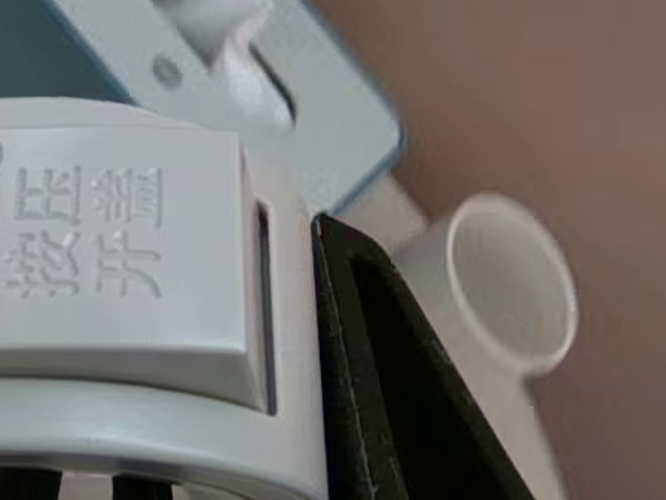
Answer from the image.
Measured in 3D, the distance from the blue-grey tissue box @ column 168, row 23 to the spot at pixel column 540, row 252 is 18.9 cm.
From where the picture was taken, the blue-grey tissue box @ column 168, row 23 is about 35.9 cm away.
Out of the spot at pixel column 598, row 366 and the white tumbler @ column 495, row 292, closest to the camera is the white tumbler @ column 495, row 292.
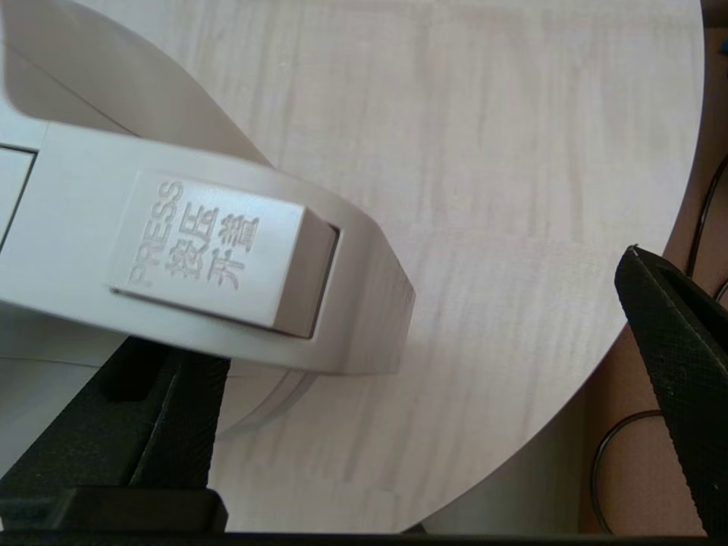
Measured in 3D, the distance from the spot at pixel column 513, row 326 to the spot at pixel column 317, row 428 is 10.7 cm.
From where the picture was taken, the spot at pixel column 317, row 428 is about 24.0 cm away.
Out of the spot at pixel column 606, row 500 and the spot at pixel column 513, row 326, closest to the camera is the spot at pixel column 513, row 326.
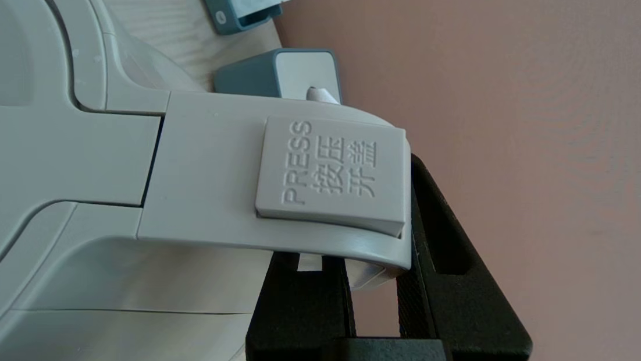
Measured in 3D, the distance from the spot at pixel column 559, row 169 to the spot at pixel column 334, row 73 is 28.9 cm.
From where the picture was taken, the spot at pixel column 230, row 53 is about 41.5 cm away.
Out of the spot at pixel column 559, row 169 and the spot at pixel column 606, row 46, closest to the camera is the spot at pixel column 606, row 46.
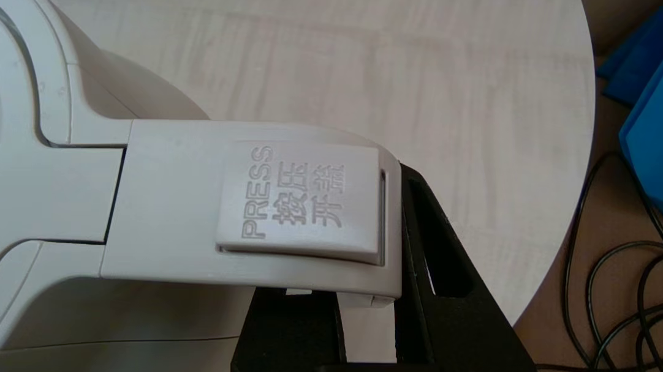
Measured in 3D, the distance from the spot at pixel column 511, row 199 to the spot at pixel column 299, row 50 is 17.7 cm.
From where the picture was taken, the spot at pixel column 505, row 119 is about 25.2 cm away.
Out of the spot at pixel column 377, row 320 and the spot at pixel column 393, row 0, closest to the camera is the spot at pixel column 377, row 320.
